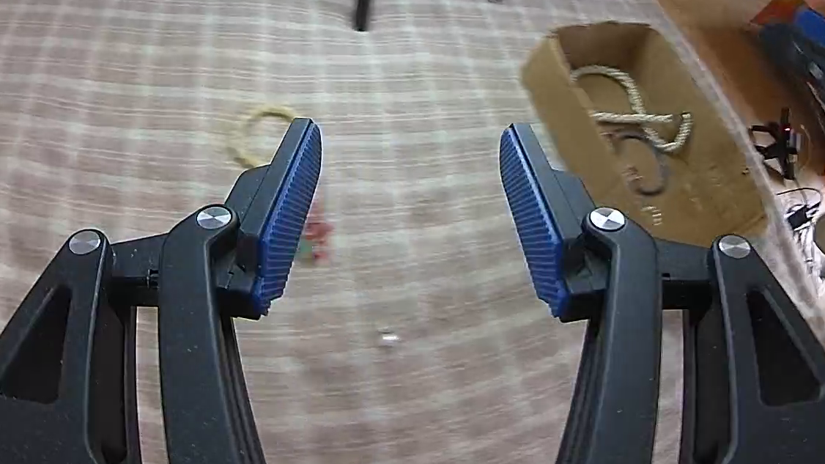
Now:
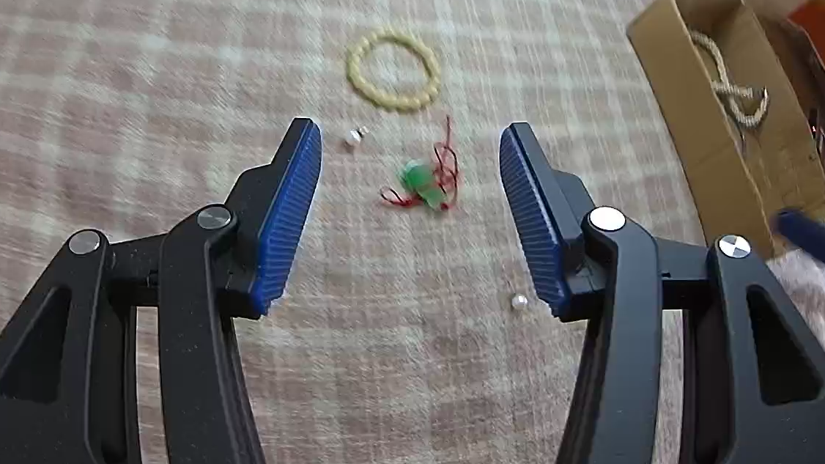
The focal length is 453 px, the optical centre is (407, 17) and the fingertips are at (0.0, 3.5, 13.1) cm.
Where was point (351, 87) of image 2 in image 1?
[234, 157]
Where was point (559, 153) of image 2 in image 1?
[435, 204]
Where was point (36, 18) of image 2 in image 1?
out of view
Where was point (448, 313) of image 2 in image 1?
[320, 347]
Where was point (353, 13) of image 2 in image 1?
[238, 93]
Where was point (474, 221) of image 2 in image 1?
[342, 268]
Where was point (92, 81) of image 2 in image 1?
[32, 160]
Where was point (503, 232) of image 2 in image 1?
[370, 277]
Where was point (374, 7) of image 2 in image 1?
[257, 86]
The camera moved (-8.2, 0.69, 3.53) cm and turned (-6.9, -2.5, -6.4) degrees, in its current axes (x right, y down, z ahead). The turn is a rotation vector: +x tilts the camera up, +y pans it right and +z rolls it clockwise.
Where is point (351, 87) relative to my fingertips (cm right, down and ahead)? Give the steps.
Match in image 1: (234, 157)
Lens distortion: too large to triangulate
Depth ≈ 26.4 cm
Right of the camera = (x - centre x) · depth / focal length = (351 - 407) · 26.4 / 453 = -3.3 cm
Down from the camera = (y - centre y) · depth / focal length = (87 - 17) · 26.4 / 453 = 4.1 cm
From the fingertips = (right, down, depth) - fingertips = (-3.3, 4.1, 26.4) - (0.0, 3.5, 13.1) = (-3.3, 0.6, 13.3) cm
Would closing now pinch that exact spot? no
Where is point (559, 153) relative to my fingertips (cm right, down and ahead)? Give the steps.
Match in image 1: (435, 204)
Lens distortion: too large to triangulate
Depth ≈ 28.4 cm
Right of the camera ≈ 10.2 cm
Down from the camera ≈ 9.2 cm
From the fingertips = (right, down, depth) - fingertips = (10.2, 9.2, 28.4) - (0.0, 3.5, 13.1) = (10.2, 5.7, 15.3) cm
Would closing now pinch that exact spot? no
